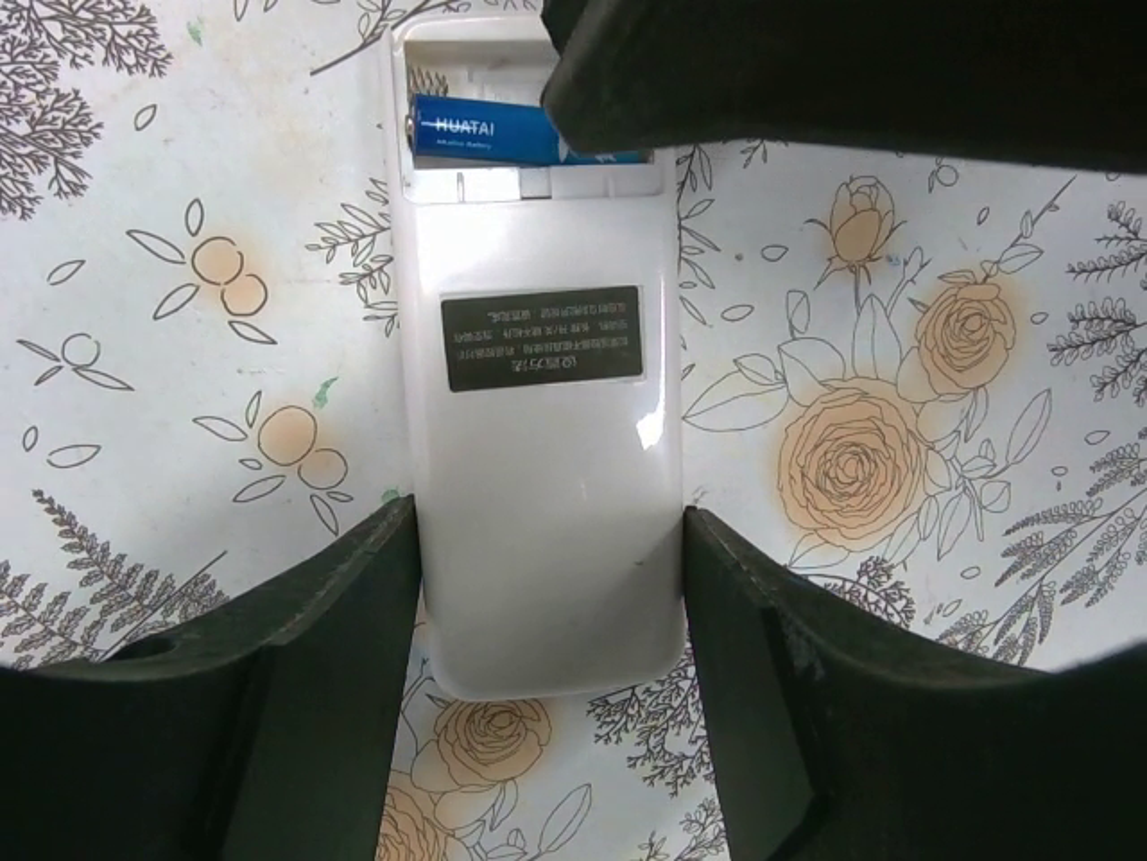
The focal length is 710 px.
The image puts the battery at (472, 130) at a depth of 12.5 centimeters.
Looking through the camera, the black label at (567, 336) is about 13.2 centimeters away.
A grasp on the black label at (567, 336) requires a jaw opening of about 1.7 centimeters.
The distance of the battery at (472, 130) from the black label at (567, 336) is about 4.0 centimeters.
